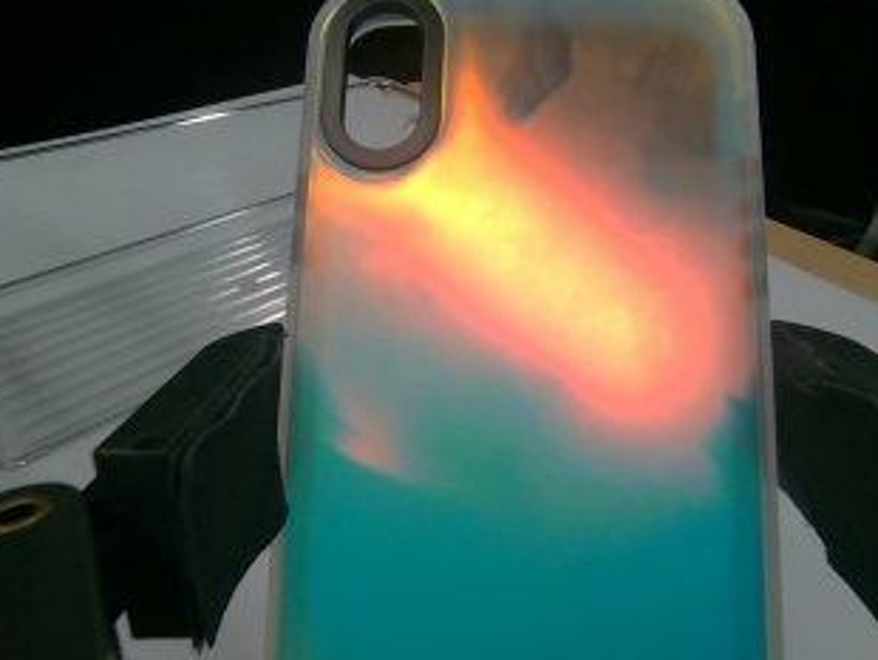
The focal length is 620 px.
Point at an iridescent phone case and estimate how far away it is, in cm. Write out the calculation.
Position in the image: (531, 482)
Opposite edges: (290, 320), (763, 320)
Apparent span = 763 − 290 = 473 px
Physical span ≈ 6.5 cm
Depth = focal length × physical span ÷ apparent span = 620 × 6.5 ÷ 473 = 8.5 cm
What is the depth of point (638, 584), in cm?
7.9
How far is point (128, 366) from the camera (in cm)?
26.3
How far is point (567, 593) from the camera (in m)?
0.080
